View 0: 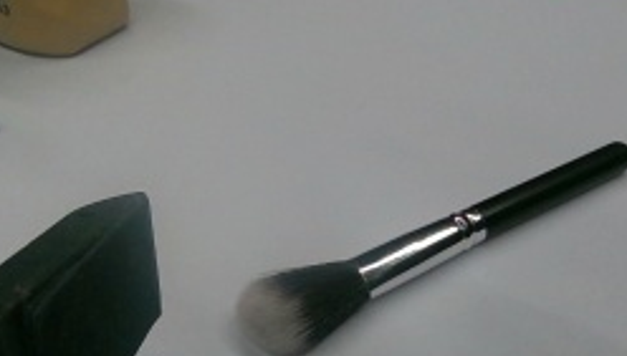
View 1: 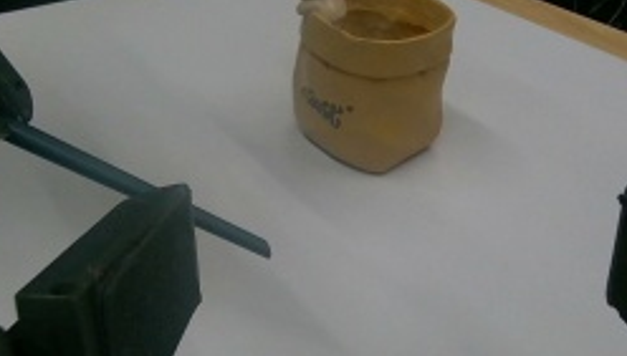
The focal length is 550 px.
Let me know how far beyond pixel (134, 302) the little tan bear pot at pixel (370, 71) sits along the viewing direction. 17.8 cm.
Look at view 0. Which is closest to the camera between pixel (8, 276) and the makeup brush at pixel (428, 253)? Pixel (8, 276).
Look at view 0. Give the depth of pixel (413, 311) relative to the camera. 16.1 cm.
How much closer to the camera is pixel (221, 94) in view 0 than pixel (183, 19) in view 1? 17.9 cm.
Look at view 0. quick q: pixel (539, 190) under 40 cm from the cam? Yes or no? Yes.
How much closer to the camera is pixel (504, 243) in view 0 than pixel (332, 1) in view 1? 8.9 cm.
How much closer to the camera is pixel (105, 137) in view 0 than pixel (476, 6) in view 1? 22.5 cm.
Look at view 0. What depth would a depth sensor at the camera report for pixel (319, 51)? 29.3 cm.
